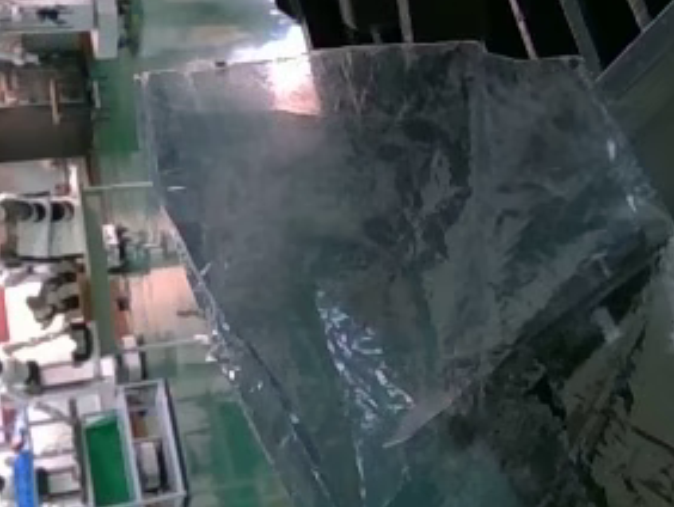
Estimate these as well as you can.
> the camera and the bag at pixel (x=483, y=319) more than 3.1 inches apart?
yep
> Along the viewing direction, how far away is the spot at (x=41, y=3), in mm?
approximately 5954 millimeters
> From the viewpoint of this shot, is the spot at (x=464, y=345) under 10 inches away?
yep
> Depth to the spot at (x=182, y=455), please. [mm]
approximately 5736 millimeters
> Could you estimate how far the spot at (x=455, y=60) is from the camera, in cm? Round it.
approximately 21 centimeters
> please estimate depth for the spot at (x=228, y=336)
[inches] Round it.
approximately 7 inches
